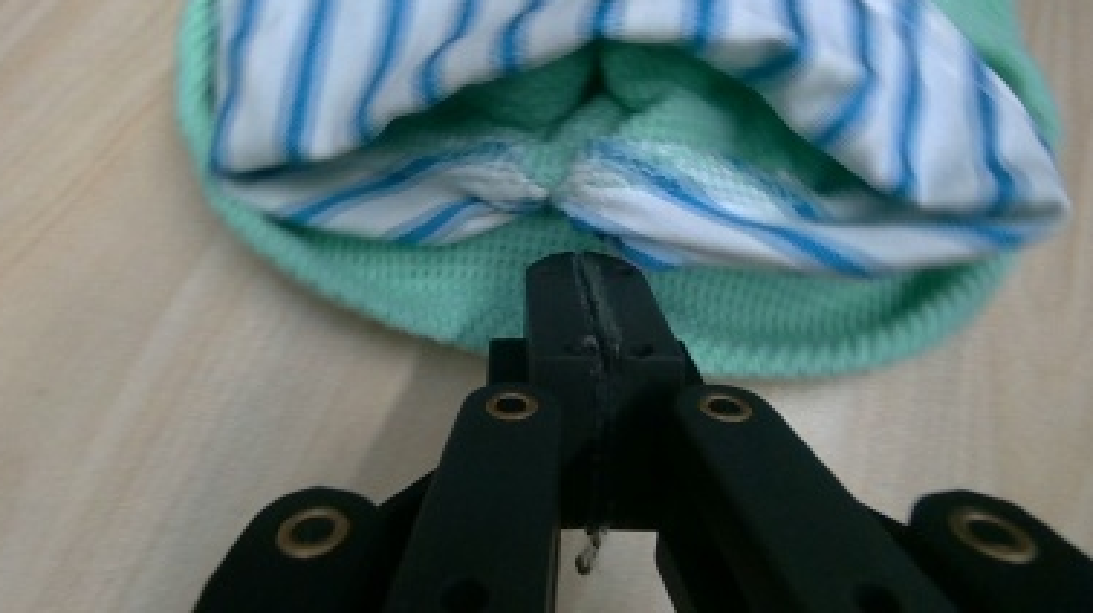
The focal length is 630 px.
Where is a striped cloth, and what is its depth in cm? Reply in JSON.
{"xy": [388, 13], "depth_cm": 9.2}
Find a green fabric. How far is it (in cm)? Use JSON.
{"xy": [767, 325], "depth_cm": 9.9}
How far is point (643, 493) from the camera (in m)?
0.08
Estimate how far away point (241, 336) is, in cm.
11.4
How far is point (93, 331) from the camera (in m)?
0.11
